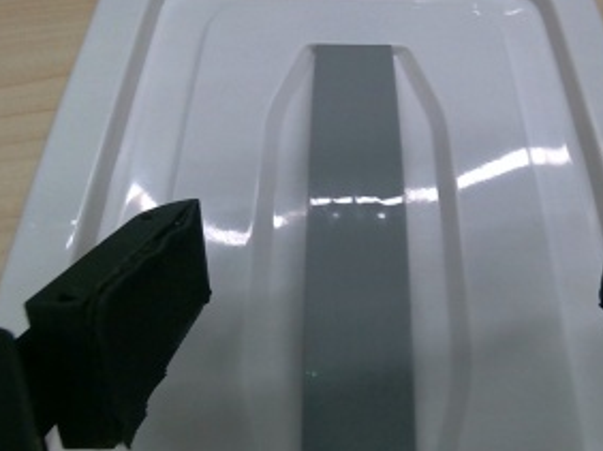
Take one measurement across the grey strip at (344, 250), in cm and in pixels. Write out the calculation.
Actual size: about 2.8 cm
Edges: (306, 250), (407, 250)
Size in pixels = 407 - 306 = 101 px
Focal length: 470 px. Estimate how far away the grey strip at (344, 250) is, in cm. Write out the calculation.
Distance = focal length * actual size / size in pixels = 470 * 2.8 / 101 = 13.0 cm
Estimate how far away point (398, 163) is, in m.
0.141
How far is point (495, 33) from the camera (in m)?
0.163
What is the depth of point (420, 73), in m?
0.155
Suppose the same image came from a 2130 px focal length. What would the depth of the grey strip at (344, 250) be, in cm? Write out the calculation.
Distance = focal length * actual size / size in pixels = 2130 * 2.8 / 101 = 59.0 cm
